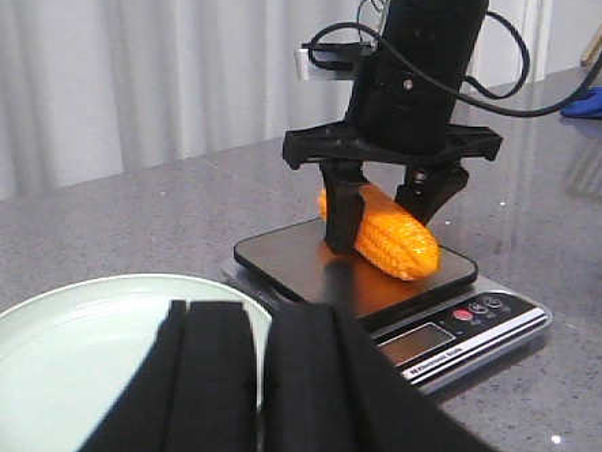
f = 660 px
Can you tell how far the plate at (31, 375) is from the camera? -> 418 millimetres
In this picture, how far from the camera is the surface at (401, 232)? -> 462 millimetres
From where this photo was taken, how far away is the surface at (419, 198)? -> 487 millimetres
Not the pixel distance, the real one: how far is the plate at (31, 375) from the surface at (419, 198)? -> 287 millimetres
